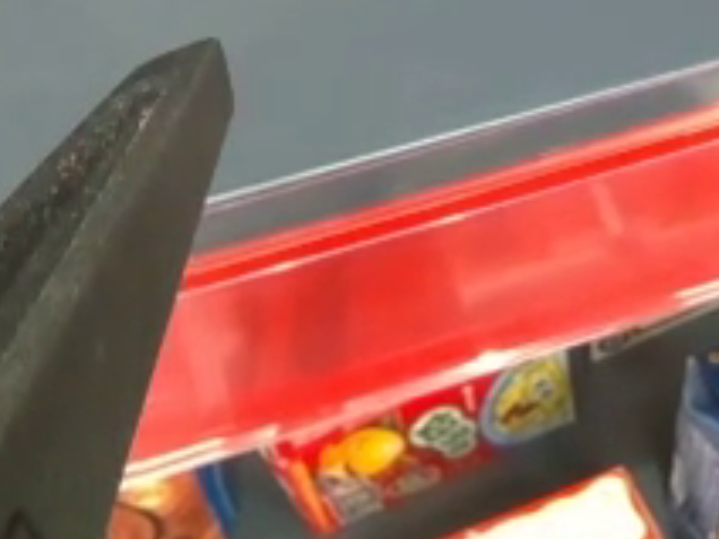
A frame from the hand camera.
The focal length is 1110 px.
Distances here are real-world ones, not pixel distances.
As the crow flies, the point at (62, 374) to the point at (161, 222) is 2.4 cm.
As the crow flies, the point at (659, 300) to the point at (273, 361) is 8.0 cm.
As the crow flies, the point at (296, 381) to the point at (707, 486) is 32.8 cm.
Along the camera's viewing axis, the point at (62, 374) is 9.4 cm out.
